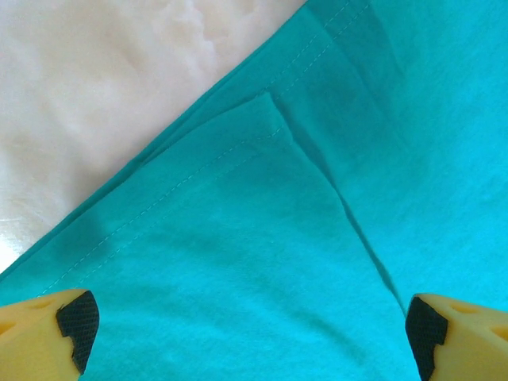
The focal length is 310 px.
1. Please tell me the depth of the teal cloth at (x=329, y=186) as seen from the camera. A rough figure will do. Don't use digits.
Fourteen centimetres.
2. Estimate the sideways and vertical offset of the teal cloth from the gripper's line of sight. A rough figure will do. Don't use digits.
Three centimetres to the right and one centimetre up.
